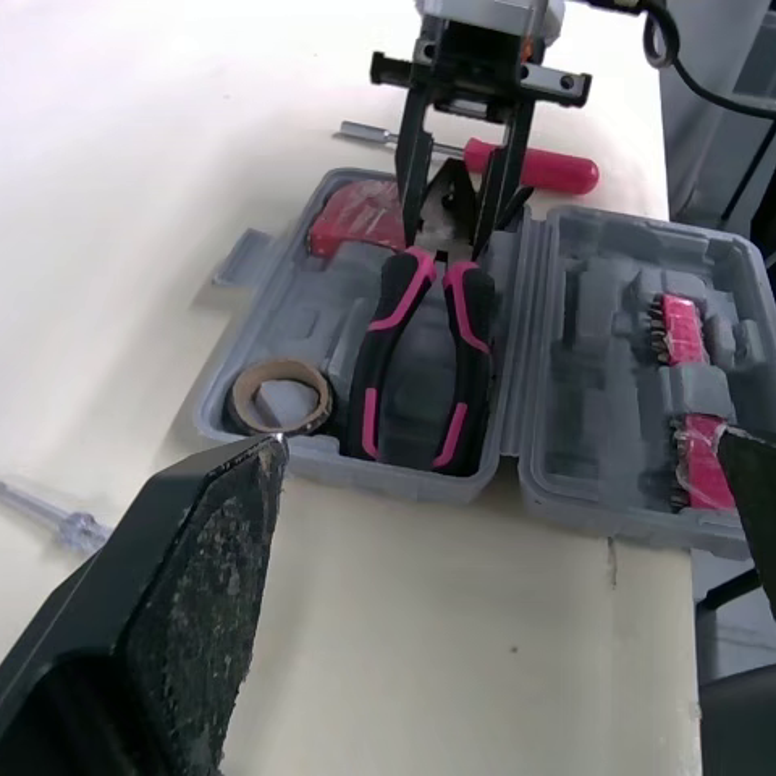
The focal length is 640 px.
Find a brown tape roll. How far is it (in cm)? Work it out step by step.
Pixel: (272, 371)
Edges: (228, 397), (332, 397)
Span in pixels = 332 - 228 = 104 px
Real span ≈ 4.0 cm
Depth = focal length * real span / span in pixels = 640 * 4.0 / 104 = 24.6 cm
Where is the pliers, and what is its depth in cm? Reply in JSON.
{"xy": [448, 209], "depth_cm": 31.8}
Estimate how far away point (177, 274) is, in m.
0.31
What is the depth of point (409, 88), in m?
0.29
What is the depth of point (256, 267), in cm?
30.2
